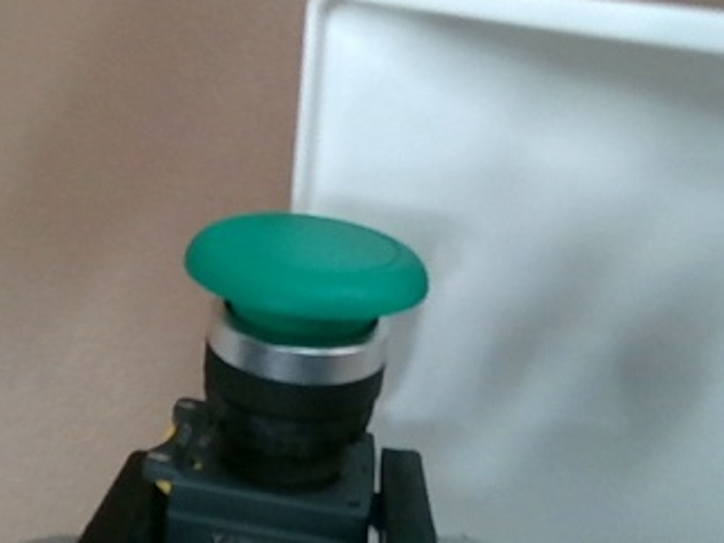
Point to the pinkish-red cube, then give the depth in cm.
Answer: not in frame
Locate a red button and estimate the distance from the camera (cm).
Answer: not visible
